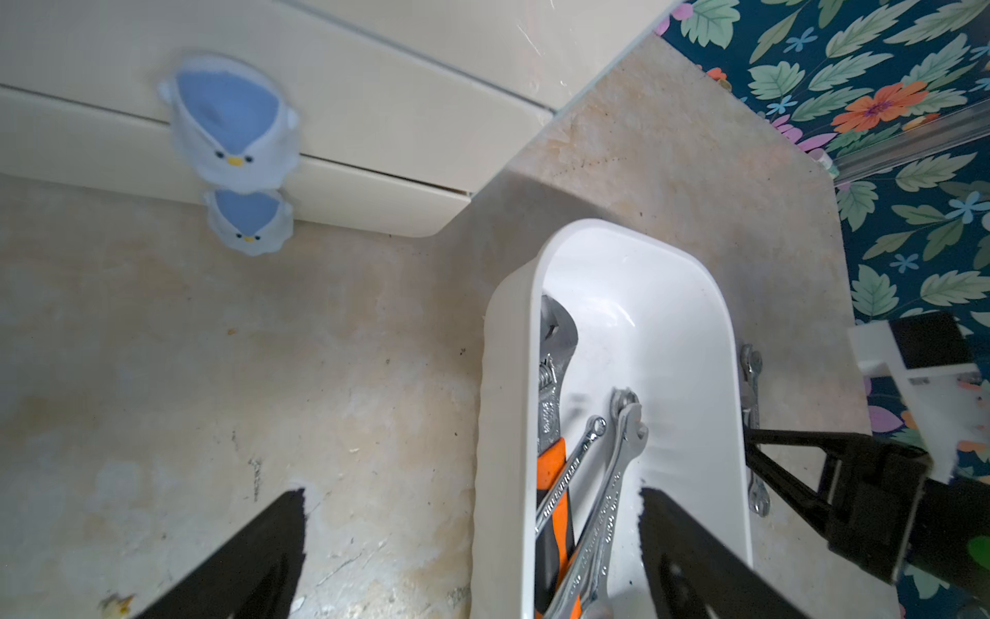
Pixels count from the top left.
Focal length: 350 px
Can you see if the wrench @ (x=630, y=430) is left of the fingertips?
No.
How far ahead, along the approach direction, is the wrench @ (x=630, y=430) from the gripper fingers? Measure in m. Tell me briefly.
Looking down the gripper's axis, the fingertips are behind the wrench @ (x=630, y=430) by 0.116 m.
